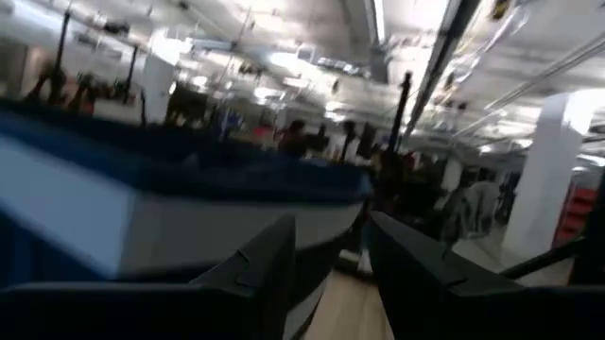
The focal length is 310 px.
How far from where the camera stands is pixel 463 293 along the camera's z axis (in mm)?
55

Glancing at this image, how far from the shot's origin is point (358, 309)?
0.62m

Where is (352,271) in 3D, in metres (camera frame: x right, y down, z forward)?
(0.123, 0.255, 0.790)

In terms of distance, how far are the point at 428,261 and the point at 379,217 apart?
0.102ft

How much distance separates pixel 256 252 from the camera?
73mm

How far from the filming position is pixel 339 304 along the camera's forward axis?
0.62 m

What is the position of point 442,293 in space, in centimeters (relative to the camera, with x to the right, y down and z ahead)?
(2.7, 2.4, 6.0)

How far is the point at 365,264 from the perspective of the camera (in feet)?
2.73

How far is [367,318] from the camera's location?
588mm

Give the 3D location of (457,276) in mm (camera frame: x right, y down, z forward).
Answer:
(31, 21, 61)

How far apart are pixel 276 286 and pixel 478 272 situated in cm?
4.3

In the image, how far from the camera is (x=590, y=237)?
640mm

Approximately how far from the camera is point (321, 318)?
551 mm

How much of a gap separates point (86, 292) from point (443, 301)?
5.9 centimetres

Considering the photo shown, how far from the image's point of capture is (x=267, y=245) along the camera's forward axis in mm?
77
